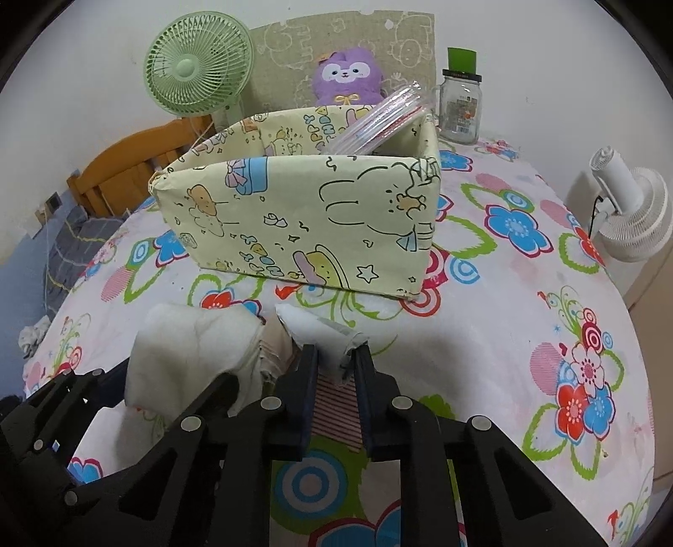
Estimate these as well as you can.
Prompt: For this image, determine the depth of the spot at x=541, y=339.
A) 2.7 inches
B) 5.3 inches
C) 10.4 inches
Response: B

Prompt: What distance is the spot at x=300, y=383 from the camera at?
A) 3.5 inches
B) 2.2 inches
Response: A

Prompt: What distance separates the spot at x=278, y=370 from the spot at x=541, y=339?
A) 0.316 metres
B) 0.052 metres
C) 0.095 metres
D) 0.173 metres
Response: D

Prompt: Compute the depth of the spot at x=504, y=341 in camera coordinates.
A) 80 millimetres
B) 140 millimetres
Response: B

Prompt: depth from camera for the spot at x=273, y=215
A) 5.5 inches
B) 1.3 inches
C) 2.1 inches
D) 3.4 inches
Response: A

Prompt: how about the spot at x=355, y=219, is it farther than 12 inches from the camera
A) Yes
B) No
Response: B

